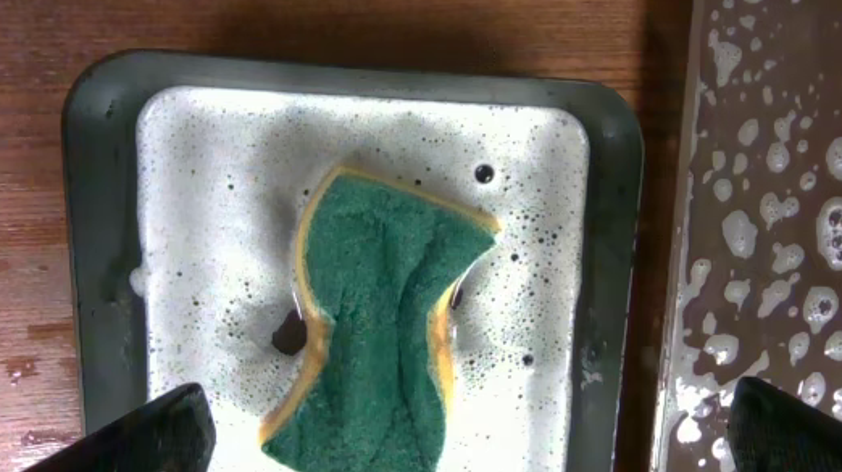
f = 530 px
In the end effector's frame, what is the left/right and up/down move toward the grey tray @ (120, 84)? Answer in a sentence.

It's 11.4 cm to the left and 3.9 cm up in the gripper's frame.

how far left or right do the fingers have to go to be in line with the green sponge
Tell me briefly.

Probably 2.8 cm to the left.

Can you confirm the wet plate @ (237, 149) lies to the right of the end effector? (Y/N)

N

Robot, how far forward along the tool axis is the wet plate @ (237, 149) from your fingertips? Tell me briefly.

11.9 cm forward.

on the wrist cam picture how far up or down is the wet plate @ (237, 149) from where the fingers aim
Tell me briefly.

Estimate: 1.1 cm up.

